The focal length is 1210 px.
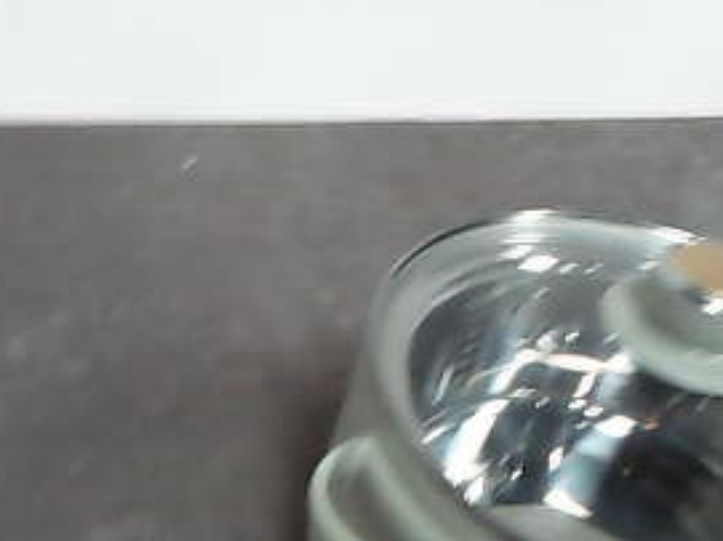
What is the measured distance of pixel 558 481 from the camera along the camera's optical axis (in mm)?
588

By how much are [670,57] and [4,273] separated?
594mm

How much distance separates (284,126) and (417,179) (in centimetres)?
10.5

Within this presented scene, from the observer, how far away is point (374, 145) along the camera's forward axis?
2.875ft

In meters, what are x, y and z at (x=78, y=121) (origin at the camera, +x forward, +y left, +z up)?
(0.816, 0.185, 0.097)

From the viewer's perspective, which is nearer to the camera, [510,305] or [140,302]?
[510,305]

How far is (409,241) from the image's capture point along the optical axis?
2.558ft

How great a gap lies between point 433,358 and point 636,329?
0.324 feet

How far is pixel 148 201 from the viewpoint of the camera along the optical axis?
0.754 meters

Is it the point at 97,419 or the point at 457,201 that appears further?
the point at 457,201

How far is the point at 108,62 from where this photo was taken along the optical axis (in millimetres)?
809

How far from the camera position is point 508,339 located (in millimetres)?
538

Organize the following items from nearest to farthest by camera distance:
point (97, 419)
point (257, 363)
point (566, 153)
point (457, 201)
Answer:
point (97, 419) < point (257, 363) < point (457, 201) < point (566, 153)

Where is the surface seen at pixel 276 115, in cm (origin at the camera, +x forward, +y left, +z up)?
(88.6, 6.1, 11.0)

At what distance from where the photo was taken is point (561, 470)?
0.586 meters

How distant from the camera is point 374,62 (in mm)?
896

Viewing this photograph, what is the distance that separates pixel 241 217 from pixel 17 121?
0.164m

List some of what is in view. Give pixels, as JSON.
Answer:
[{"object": "lid", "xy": [684, 414]}]
